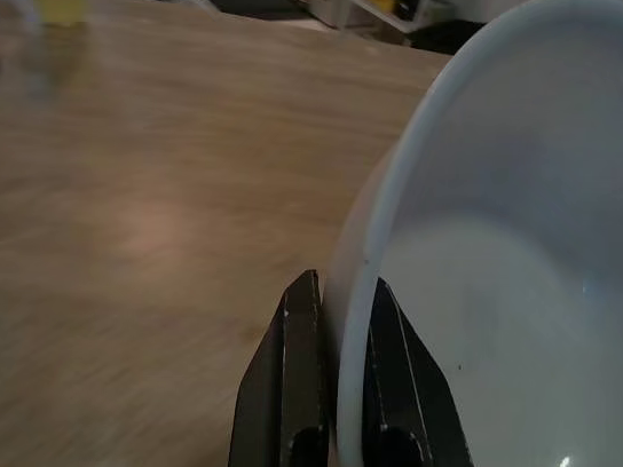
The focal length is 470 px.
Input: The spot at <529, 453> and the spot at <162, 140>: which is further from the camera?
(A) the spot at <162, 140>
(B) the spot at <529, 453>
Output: (A) the spot at <162, 140>
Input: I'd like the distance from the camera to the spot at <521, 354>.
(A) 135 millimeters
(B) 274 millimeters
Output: (A) 135 millimeters
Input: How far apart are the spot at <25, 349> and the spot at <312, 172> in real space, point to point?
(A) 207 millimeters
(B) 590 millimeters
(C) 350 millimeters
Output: (A) 207 millimeters
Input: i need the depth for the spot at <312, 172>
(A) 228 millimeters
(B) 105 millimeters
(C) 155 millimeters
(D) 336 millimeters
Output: (D) 336 millimeters
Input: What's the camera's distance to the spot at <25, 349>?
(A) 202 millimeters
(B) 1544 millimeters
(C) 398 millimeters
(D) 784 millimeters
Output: (A) 202 millimeters
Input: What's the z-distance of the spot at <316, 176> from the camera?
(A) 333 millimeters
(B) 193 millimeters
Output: (A) 333 millimeters
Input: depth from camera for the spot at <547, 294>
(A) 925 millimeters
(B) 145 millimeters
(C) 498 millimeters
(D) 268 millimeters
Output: (B) 145 millimeters
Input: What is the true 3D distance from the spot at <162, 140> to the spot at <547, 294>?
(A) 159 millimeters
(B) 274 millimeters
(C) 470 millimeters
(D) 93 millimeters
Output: (B) 274 millimeters
